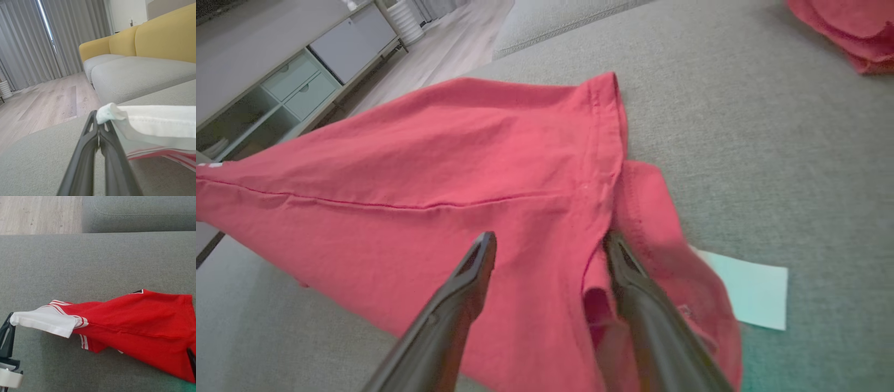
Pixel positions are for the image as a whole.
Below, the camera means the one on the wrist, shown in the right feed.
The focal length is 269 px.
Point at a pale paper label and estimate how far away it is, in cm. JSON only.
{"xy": [752, 288], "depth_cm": 10.6}
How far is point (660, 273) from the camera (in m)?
0.112
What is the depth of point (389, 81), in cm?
215.5
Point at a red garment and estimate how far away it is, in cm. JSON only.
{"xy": [441, 164], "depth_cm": 17.5}
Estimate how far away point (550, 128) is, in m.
0.178
